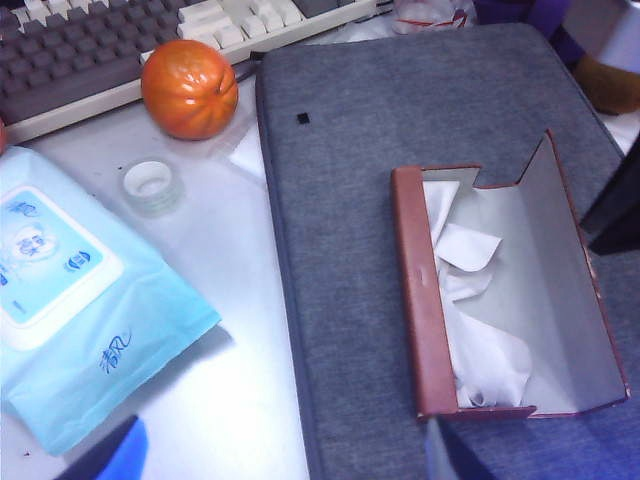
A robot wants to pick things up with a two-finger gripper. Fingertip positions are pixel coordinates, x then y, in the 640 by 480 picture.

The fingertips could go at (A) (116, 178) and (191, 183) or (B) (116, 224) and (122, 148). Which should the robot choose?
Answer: A

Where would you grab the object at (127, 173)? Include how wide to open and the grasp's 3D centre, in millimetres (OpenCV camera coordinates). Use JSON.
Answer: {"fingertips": [[112, 204], [190, 172]], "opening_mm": 65, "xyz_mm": [-141, -43, 365]}

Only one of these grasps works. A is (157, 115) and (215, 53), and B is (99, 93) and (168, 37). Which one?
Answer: A

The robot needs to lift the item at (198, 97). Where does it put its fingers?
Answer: [[137, 77], [238, 90]]

